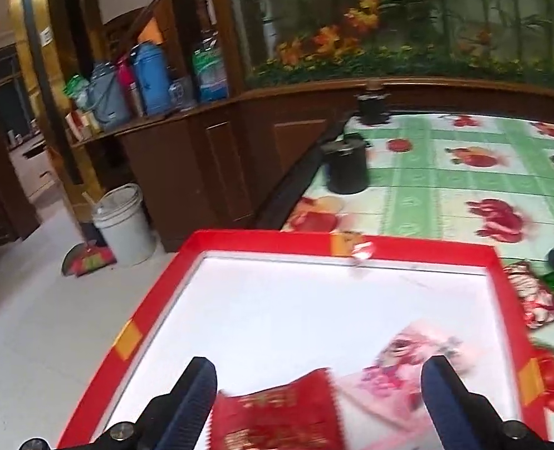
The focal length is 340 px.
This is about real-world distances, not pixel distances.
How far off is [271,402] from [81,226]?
7.320 ft

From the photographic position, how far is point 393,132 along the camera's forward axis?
593 mm

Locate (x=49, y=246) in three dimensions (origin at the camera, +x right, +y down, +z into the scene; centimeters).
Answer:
(-194.2, 11.4, 246.0)

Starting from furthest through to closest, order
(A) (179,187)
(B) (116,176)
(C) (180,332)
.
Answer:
(B) (116,176), (A) (179,187), (C) (180,332)

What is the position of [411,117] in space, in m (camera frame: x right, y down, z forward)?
(0.275, -0.235, 0.666)

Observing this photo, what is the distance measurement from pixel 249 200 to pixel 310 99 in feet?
1.87

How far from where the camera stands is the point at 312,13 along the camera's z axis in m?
1.23

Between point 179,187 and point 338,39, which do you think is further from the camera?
point 179,187

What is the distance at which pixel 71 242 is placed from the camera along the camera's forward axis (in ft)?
7.85

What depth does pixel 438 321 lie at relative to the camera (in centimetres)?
21.4

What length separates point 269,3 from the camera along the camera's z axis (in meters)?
1.27

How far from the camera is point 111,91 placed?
1.48 m

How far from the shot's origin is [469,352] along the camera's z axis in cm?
18.6

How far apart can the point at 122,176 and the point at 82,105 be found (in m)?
0.58

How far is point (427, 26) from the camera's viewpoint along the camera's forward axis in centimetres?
111.9

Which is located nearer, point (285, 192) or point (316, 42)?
point (285, 192)

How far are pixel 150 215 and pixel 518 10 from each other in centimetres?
210.5

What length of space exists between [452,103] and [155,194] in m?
1.42

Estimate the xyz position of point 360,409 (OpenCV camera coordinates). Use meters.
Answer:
(0.045, 0.101, 0.166)

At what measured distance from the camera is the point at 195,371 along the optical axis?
98mm

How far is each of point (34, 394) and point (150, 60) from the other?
1.62 m

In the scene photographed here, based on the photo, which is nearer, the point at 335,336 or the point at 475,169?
the point at 335,336

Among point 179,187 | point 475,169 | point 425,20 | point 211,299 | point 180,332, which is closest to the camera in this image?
point 180,332
